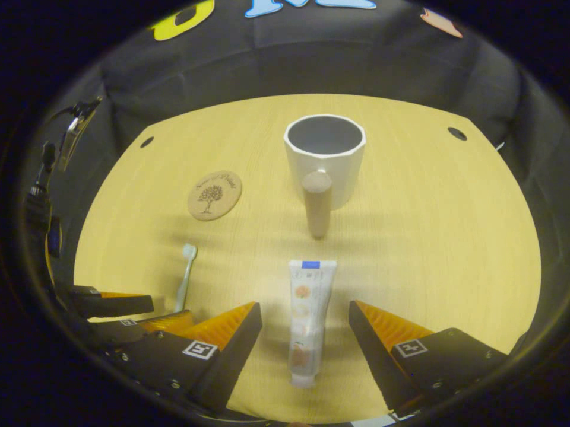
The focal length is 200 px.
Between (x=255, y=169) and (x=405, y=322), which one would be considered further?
(x=255, y=169)

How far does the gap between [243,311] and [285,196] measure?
0.551 ft

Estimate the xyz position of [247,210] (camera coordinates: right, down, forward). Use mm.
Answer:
(-49, -4, 247)

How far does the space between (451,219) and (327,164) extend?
0.197 m

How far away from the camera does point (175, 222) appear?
25.9 cm

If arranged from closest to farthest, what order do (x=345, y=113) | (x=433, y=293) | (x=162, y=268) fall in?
1. (x=433, y=293)
2. (x=162, y=268)
3. (x=345, y=113)

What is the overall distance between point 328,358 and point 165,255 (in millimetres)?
258

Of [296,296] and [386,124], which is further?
[386,124]

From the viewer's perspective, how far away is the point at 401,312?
14.7cm

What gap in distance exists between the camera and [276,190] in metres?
0.255

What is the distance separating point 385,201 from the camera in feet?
0.711

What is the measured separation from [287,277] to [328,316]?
6.4 centimetres

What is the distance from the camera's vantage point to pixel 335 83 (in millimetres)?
402

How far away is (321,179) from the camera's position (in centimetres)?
13.1

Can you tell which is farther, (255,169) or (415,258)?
(255,169)

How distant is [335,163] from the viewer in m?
0.150

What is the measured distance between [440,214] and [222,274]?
0.955 ft

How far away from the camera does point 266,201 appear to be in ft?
0.814

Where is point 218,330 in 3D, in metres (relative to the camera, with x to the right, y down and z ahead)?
(-0.045, 0.083, 0.094)

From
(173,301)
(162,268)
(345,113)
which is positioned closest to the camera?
(173,301)

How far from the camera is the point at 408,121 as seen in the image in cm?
29.5

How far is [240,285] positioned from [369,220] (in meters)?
0.170

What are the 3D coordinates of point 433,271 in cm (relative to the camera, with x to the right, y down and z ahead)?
(16.8, 7.6, 16.0)
